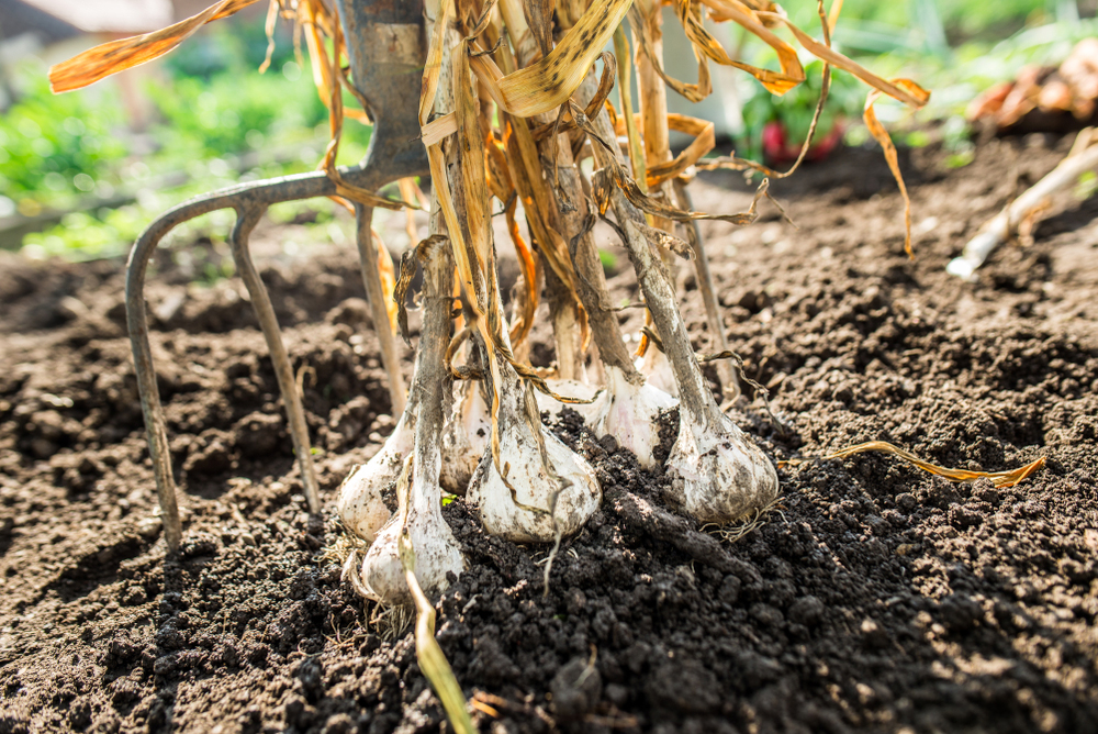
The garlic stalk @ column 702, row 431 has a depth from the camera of 286 millimeters.
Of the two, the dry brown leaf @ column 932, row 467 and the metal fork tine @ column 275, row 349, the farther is the metal fork tine.
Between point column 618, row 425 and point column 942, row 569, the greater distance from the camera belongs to point column 618, row 425.
